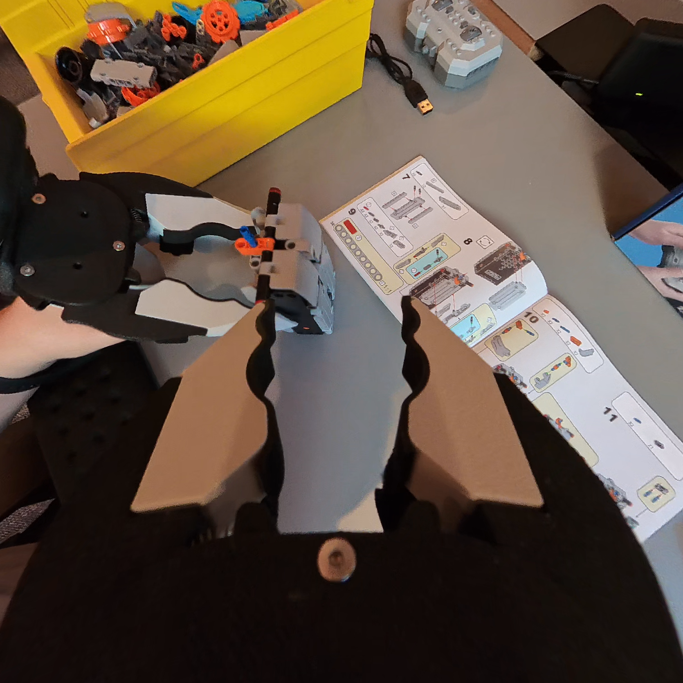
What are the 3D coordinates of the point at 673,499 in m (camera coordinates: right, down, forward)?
(0.252, 0.119, 0.254)

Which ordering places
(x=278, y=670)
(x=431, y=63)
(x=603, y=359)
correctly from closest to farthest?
(x=278, y=670) < (x=603, y=359) < (x=431, y=63)

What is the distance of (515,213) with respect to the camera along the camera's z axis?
1.019 feet

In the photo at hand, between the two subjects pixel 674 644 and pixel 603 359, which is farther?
pixel 603 359

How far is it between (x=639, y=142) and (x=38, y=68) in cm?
59.7

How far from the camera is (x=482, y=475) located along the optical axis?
6.7cm

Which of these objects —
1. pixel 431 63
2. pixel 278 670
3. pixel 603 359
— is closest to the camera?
pixel 278 670

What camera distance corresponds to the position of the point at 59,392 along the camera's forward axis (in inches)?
11.10

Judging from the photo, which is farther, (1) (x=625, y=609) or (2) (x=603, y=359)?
(2) (x=603, y=359)

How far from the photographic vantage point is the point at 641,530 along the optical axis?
9.90 inches

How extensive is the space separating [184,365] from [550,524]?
0.30m

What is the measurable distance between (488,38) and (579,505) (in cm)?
42.5

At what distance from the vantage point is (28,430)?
1.294ft

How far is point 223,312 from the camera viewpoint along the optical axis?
0.21 m

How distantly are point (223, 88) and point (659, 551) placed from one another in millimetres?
489

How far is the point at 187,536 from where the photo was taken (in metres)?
0.06

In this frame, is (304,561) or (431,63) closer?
(304,561)

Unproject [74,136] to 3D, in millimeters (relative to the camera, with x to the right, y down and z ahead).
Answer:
(-246, -190, 297)

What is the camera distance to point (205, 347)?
303mm

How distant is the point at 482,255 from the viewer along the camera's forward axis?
28.9 cm

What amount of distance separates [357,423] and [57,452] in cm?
24.5

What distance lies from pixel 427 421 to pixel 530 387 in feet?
0.77

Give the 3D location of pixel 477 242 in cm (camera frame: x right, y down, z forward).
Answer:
(12.3, -9.1, 29.4)
